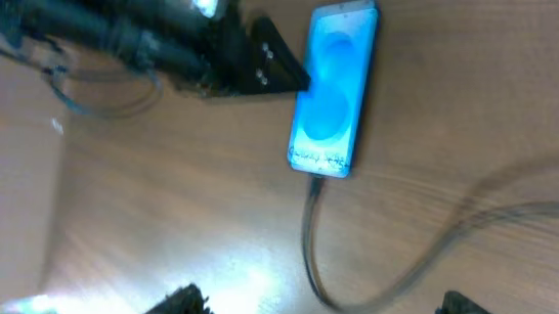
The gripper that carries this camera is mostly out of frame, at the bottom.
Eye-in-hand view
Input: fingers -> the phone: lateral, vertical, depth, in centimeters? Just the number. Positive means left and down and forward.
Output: (-1.7, -8.0, +27.7)
